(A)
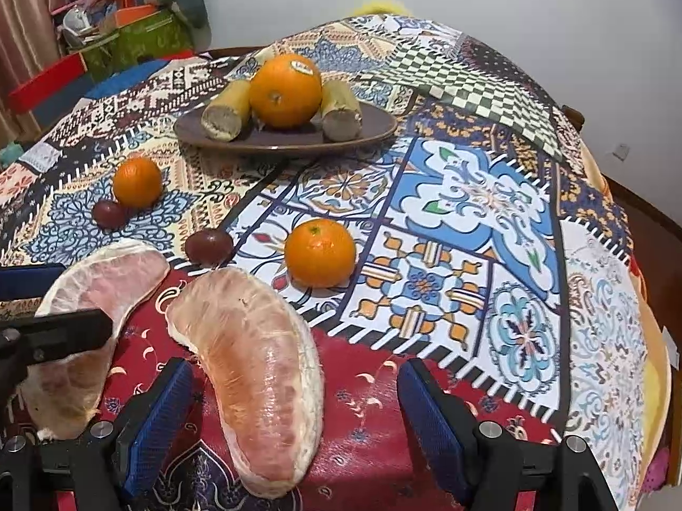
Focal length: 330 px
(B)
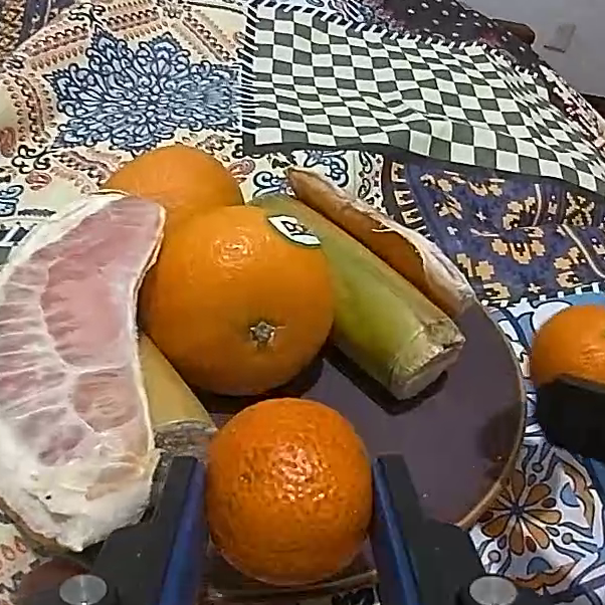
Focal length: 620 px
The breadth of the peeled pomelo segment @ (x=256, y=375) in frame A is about 4.2 centimetres.
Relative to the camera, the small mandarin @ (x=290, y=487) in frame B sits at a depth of 10.6 centimetres.
